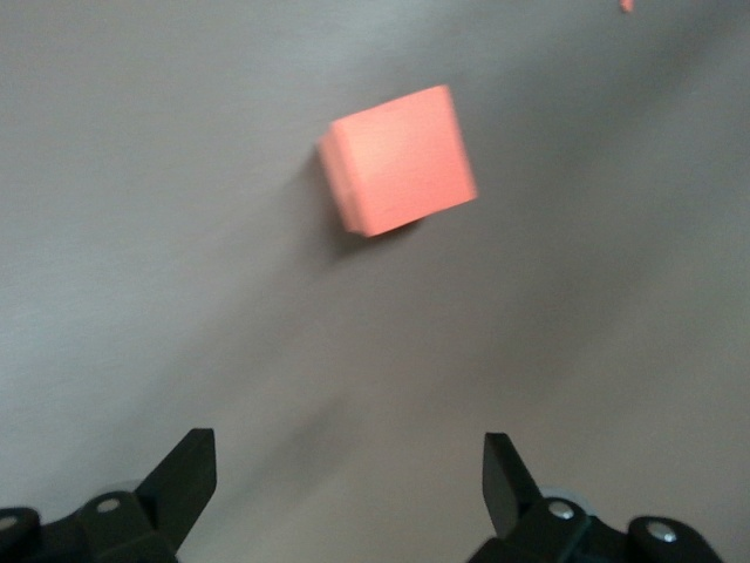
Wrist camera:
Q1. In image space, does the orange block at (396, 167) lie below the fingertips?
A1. No.

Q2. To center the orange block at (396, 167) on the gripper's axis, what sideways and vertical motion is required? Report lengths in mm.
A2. 19 millimeters right, 115 millimeters up.

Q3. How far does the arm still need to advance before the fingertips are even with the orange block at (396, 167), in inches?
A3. About 3 inches.

